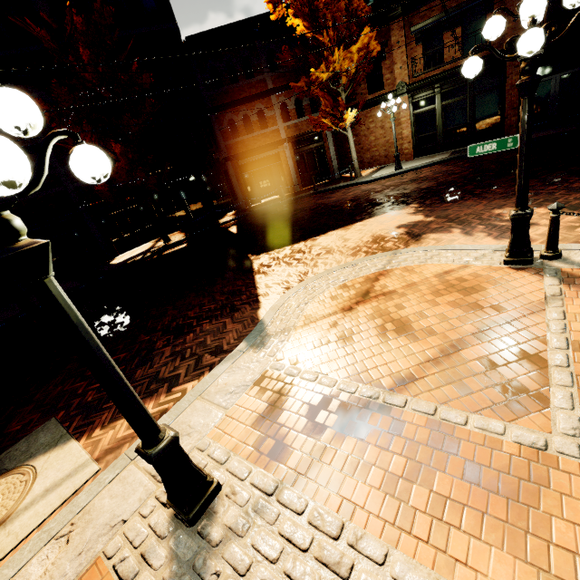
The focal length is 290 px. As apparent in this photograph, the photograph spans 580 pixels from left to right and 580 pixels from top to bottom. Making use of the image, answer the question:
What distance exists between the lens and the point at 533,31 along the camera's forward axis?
3117mm

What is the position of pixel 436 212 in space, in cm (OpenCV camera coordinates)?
(435, -230, 861)

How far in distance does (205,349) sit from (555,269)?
5.88 metres

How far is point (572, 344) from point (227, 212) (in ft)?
64.4

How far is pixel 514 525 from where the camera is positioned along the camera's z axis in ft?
6.67

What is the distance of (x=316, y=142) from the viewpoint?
19.8 meters

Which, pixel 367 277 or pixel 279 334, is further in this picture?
pixel 367 277

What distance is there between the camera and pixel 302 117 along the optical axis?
19.1m

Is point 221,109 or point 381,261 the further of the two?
point 221,109

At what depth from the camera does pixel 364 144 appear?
19.2 meters

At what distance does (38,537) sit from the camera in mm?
2898

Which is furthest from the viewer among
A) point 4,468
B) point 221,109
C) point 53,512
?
point 221,109

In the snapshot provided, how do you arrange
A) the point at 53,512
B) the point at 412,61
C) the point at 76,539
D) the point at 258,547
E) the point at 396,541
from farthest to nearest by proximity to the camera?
the point at 412,61
the point at 53,512
the point at 76,539
the point at 258,547
the point at 396,541

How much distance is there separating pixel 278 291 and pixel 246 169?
15604 mm

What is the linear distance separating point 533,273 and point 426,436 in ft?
11.3

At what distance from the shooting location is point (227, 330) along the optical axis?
5867 millimetres

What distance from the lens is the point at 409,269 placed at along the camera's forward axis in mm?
5934

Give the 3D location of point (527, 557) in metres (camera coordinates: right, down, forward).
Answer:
(1.54, 1.74, 1.88)

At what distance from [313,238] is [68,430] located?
309 inches

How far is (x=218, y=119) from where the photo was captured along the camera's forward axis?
18.2 metres

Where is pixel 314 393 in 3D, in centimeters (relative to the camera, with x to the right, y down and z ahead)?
(31, 128, 358)

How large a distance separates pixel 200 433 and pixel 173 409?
2.42 ft

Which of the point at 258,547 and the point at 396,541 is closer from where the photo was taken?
the point at 396,541
